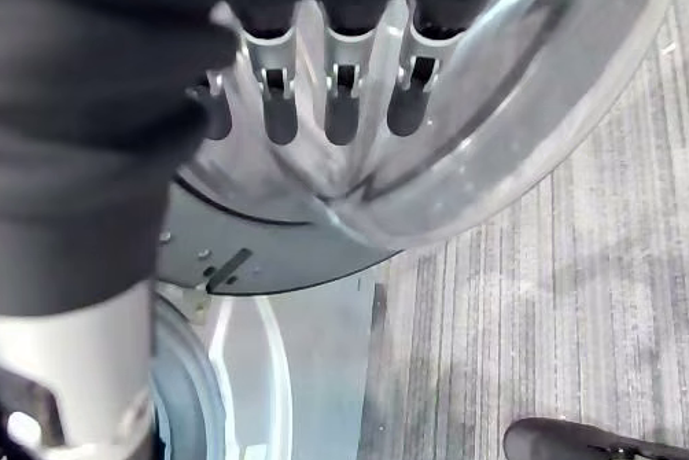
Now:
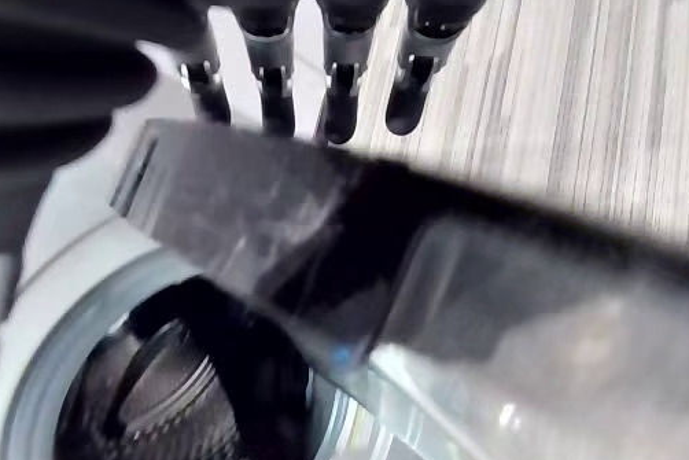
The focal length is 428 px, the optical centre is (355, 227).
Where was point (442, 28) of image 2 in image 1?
on the gripper
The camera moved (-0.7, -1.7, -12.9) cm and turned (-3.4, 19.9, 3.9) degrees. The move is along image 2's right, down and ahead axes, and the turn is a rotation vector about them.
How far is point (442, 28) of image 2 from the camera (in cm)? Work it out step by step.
Match in image 1: it moves with the camera, so can't triangulate
Depth by eye ≈ 12.1 cm
